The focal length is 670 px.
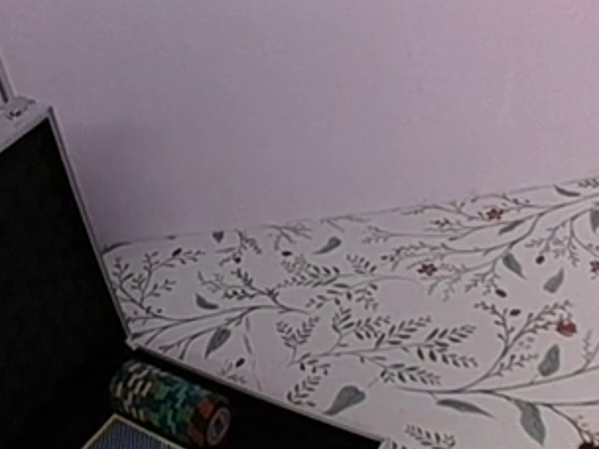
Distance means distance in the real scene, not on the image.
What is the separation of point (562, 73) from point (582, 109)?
4.3 centimetres

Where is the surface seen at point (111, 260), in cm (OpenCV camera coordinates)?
(-17.7, 3.6, 61.8)

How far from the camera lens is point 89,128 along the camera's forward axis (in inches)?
22.09

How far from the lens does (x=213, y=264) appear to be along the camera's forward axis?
0.593 meters

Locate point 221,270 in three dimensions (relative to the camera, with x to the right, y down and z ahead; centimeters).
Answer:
(-6.8, 4.1, 58.6)

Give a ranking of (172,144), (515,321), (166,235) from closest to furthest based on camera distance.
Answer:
(515,321) → (172,144) → (166,235)

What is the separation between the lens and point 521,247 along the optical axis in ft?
1.809

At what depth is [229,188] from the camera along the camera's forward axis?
60.2 centimetres

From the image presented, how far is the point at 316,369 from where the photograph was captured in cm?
48.7

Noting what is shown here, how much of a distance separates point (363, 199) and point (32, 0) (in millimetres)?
337

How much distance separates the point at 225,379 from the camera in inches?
17.52

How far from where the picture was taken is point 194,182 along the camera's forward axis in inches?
23.48

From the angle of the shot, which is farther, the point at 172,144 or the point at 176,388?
the point at 172,144

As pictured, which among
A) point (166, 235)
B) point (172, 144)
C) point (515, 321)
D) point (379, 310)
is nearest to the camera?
point (515, 321)

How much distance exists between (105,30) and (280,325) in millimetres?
273

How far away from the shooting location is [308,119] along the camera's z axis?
1.834 ft

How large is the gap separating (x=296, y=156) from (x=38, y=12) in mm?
251

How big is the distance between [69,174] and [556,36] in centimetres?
39.6

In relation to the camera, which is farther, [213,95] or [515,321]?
[213,95]

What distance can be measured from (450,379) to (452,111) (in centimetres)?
22.8

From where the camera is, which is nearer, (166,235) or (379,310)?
(379,310)

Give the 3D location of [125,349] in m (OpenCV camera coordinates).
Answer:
(-0.126, 0.093, 0.475)

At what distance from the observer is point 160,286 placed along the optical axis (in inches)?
22.84
